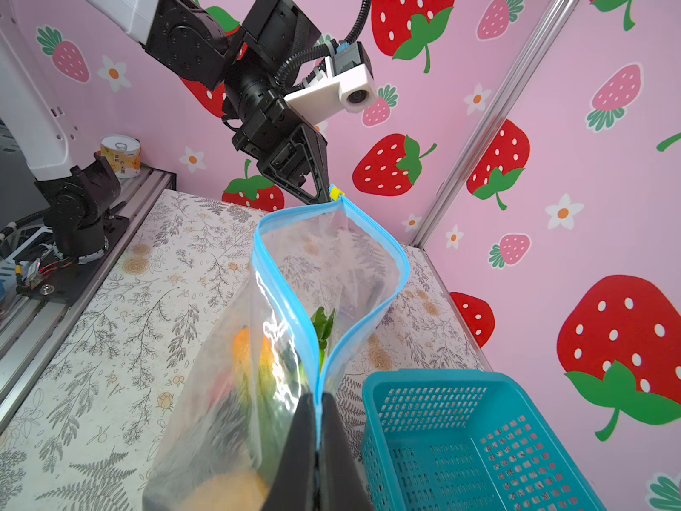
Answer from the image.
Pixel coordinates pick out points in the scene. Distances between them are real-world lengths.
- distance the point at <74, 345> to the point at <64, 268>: 5 inches
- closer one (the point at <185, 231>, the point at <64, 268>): the point at <64, 268>
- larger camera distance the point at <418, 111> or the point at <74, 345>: the point at <418, 111>
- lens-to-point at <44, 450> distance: 11 inches
